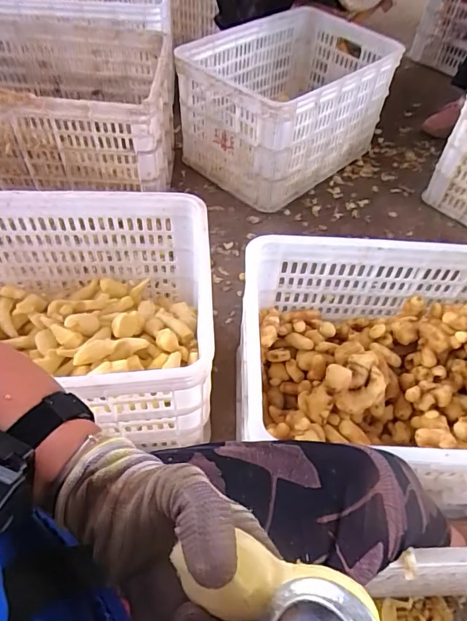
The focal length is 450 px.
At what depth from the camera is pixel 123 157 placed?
3.276ft

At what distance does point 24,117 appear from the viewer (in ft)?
2.910

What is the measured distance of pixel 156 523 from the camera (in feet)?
0.758

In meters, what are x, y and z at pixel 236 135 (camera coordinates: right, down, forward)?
(0.009, -0.412, 1.074)

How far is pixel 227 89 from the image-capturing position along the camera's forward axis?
1.027 m

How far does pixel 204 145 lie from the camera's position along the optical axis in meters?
1.164

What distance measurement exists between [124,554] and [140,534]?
0.018m

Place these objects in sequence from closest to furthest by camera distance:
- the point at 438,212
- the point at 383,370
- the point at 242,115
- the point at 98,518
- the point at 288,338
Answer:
the point at 98,518 → the point at 383,370 → the point at 288,338 → the point at 242,115 → the point at 438,212

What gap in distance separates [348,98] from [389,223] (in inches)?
13.01

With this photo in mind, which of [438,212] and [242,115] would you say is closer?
[242,115]

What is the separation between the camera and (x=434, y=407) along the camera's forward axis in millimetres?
715

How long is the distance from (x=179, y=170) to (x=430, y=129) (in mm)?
853

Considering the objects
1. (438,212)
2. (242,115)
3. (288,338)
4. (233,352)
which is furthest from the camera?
(438,212)

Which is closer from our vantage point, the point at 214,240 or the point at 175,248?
the point at 175,248

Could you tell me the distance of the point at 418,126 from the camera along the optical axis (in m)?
1.485

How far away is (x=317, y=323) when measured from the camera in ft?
2.629

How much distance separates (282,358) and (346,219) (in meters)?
0.574

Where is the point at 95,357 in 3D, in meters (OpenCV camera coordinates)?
(-0.229, 0.080, 0.751)

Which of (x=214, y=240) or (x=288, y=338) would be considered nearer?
(x=288, y=338)

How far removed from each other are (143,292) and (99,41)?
62.9 centimetres

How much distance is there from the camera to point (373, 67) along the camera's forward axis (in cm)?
112.1

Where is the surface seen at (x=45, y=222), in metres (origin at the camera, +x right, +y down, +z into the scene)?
(-0.311, -0.145, 0.760)

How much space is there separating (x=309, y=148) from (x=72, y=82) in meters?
0.644
